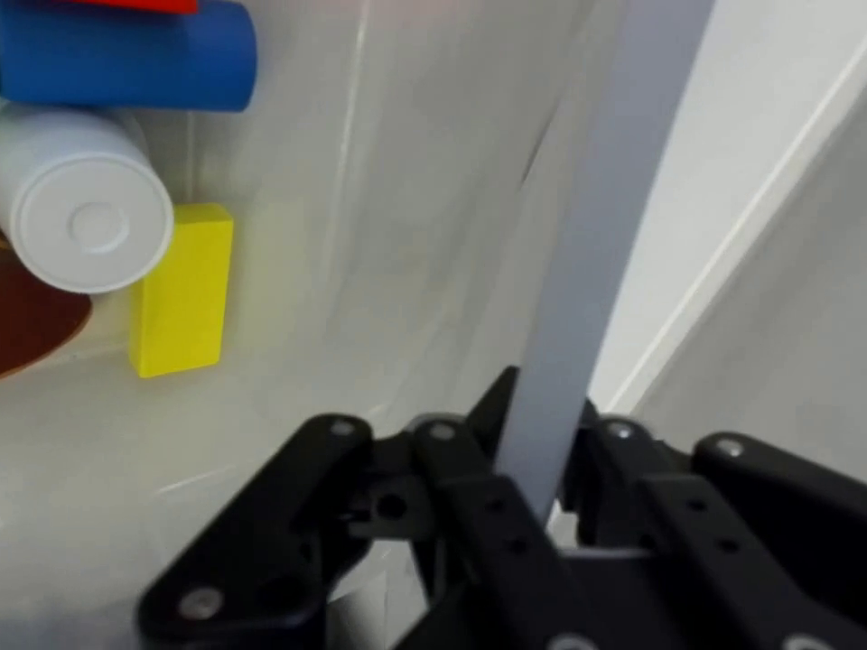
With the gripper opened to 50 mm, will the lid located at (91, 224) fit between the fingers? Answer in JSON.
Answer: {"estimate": true}
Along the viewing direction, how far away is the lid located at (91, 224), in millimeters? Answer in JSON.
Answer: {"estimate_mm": 161}
